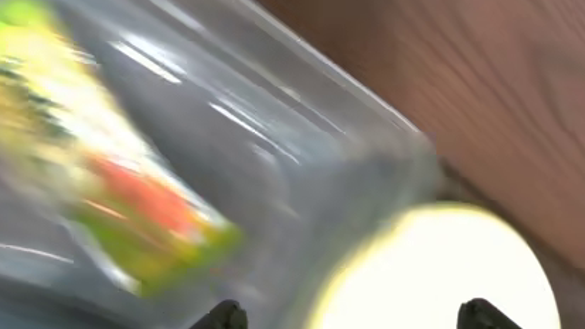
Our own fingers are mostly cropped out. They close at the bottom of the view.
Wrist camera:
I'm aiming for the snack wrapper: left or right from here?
left
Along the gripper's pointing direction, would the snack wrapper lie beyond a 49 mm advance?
yes
